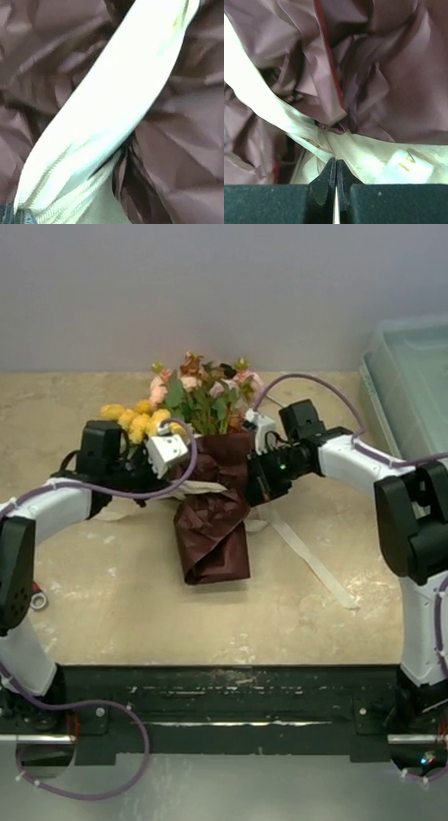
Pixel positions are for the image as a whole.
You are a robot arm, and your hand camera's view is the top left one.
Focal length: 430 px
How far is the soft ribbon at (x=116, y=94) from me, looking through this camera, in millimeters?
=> 142 millimeters
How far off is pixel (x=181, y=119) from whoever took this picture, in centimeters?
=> 15.4 centimeters
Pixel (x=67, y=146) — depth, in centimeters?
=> 13.8 centimeters
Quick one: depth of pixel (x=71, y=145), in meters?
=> 0.139 meters
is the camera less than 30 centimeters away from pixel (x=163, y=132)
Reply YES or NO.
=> YES
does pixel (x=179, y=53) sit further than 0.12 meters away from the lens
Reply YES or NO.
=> YES
